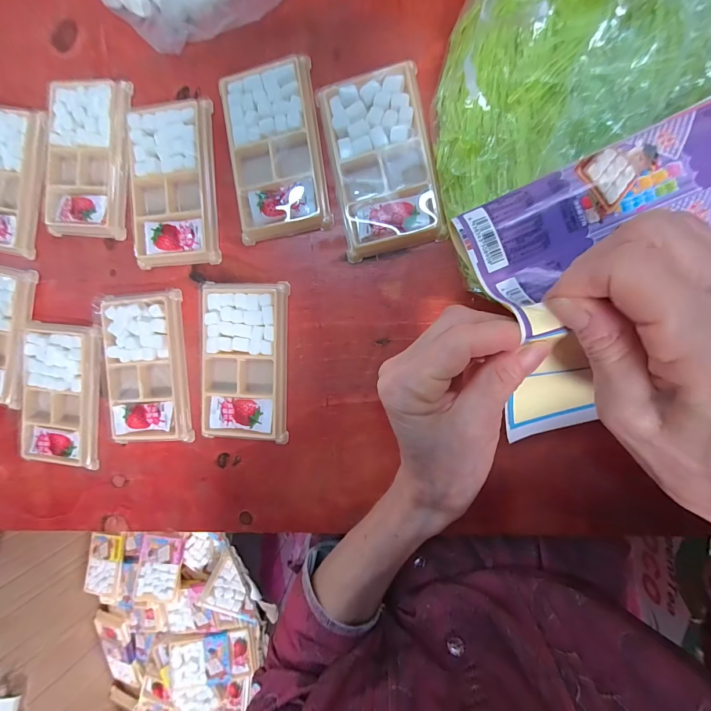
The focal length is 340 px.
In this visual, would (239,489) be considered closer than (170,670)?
Yes

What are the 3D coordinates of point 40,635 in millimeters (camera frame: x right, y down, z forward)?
(-487, 433, 521)

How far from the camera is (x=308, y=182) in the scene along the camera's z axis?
0.269m

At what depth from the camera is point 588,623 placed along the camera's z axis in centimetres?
20.5

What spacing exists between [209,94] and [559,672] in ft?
1.572

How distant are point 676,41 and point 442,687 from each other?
0.424 meters

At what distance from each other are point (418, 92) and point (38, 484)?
0.513 metres

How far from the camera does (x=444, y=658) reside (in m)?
0.240

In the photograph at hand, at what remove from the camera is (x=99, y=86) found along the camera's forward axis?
302 mm

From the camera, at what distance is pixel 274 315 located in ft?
0.916

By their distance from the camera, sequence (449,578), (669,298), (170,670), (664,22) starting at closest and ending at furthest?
(669,298) < (664,22) < (449,578) < (170,670)

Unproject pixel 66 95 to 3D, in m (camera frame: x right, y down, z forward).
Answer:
(-0.260, -0.233, 0.303)

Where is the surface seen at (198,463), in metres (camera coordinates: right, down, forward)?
(-0.144, 0.099, 0.310)

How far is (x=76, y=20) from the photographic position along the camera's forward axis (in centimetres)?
30.8

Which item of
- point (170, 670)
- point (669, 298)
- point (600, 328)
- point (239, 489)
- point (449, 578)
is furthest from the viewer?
point (170, 670)

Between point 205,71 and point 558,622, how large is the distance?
49.2 cm

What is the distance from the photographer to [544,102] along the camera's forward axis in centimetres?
23.5

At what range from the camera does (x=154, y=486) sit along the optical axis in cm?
31.9

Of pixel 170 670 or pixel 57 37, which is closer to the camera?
pixel 57 37

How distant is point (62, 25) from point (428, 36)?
1.082 feet

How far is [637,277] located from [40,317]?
472 millimetres

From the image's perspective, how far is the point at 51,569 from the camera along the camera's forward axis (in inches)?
21.06

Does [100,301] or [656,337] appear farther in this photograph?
[100,301]
